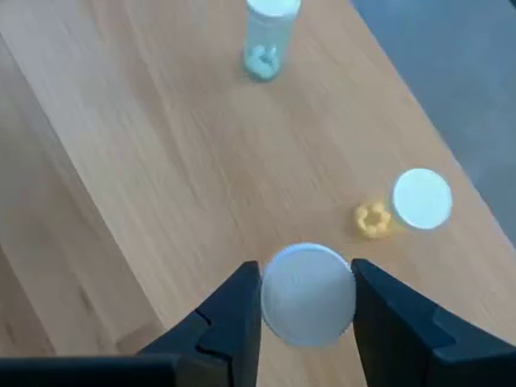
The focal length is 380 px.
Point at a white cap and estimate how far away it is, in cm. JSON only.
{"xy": [309, 279], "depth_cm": 9.8}
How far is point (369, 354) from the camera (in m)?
0.08
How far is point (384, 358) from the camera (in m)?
0.08
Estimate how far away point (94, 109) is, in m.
0.21
